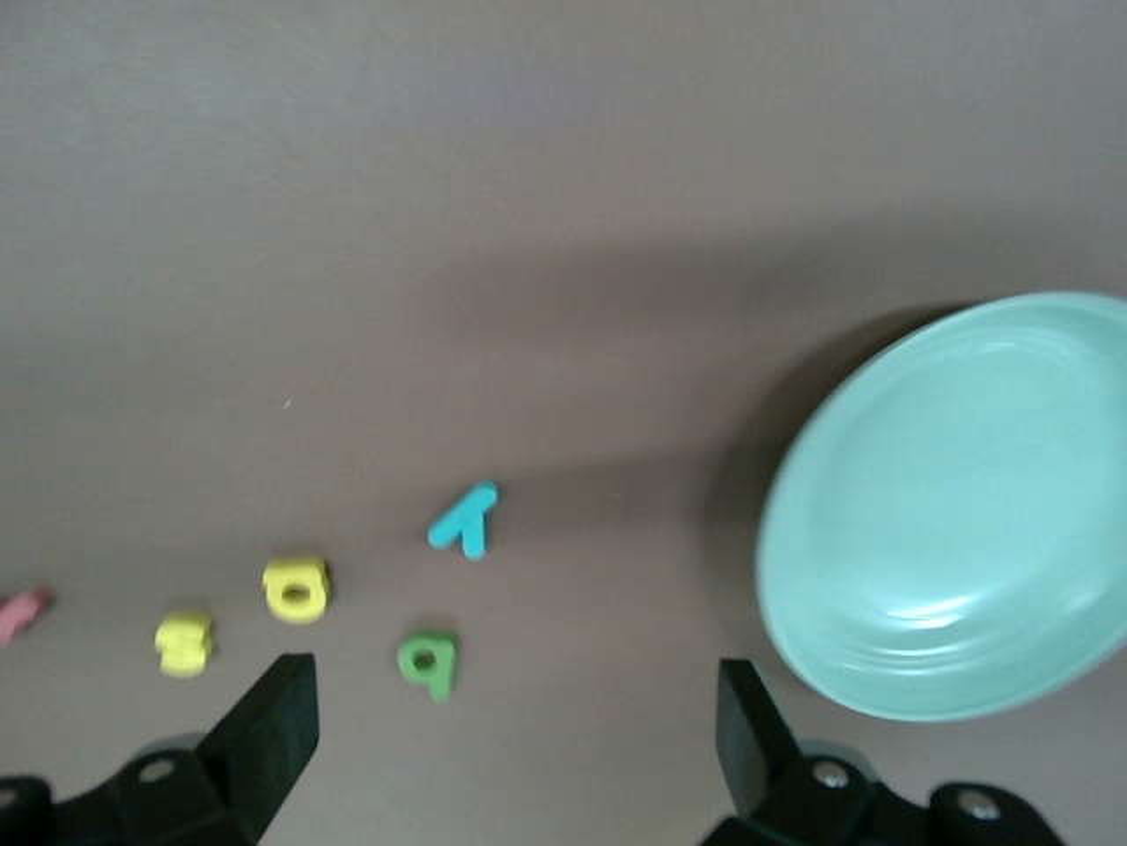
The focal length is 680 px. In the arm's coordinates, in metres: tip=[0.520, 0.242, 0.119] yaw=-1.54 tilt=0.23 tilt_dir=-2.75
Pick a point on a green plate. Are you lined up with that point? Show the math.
Green plate: at (958, 512)
Where the gripper would land: (513, 475)
Offset right in the image ~ 0.196 m
Offset up in the image ~ -0.025 m
Image right, in the arm's axes = (cos(yaw), sin(yaw)) = (cos(-1.54), sin(-1.54)) = (0.031, -1.000)
Image up, in the arm's axes = (-sin(yaw), cos(yaw)) = (1.000, 0.031)
Move = offset right * image right + offset up * image up = 0.196 * (0.031, -1.000) + (-0.025) * (1.000, 0.031) = (-0.019, -0.197) m
Target = tip + move = (0.520, 0.242) + (-0.019, -0.197) = (0.501, 0.045) m
Length of the move = sqrt((-0.019)**2 + (-0.197)**2) = 0.198 m
Lined up (within 0.02 m)? 0.198 >= 0.02, so no
